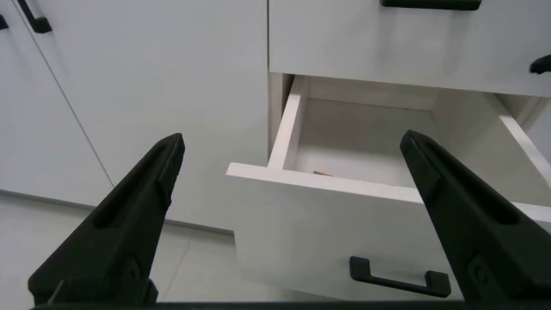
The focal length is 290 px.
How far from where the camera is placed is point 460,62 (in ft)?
1.21

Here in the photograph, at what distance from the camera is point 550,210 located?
248 millimetres

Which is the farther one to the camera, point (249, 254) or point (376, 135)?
point (376, 135)

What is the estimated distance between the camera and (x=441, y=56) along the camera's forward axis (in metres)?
0.37

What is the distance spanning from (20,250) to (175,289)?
462 mm

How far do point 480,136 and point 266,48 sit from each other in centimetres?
35.5

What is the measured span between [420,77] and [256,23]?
9.01 inches

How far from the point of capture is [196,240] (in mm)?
749

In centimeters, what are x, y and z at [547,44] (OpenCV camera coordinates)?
(31.7, -12.9, 34.1)

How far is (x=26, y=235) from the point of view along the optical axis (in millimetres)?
792

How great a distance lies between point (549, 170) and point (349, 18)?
293 mm

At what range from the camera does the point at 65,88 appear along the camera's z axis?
19.90 inches

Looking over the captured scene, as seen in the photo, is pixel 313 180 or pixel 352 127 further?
pixel 352 127

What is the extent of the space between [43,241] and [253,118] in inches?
29.07

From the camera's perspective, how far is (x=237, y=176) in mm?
266

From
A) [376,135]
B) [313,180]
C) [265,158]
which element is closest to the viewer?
[313,180]

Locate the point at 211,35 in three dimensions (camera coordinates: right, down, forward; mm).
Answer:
(-89, -165, 400)

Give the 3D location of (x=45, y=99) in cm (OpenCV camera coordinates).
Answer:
(-42.8, -10.2, 53.1)

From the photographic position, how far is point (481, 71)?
0.37m

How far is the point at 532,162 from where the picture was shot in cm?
34.4

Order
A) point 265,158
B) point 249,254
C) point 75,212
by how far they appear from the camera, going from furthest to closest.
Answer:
1. point 75,212
2. point 265,158
3. point 249,254

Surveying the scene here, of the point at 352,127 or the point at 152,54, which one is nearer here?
the point at 152,54

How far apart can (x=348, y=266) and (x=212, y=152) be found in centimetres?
31.8
